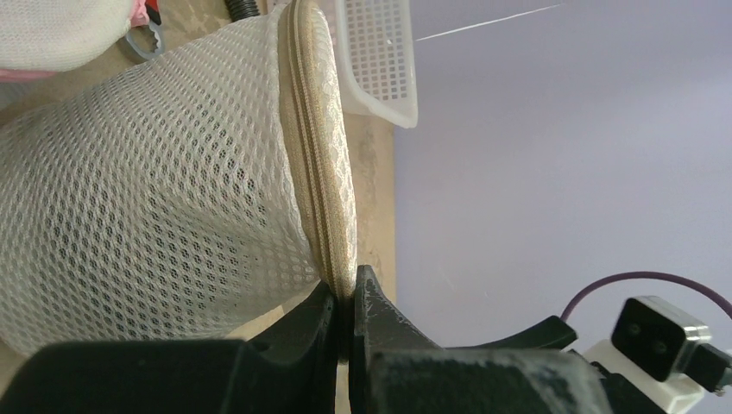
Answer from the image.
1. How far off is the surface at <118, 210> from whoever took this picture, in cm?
12.3
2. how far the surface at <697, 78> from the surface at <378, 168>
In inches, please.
22.7
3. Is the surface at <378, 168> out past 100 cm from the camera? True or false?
false
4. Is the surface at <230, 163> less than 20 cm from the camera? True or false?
true
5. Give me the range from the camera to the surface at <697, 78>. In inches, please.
25.2
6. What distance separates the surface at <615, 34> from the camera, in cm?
69.9
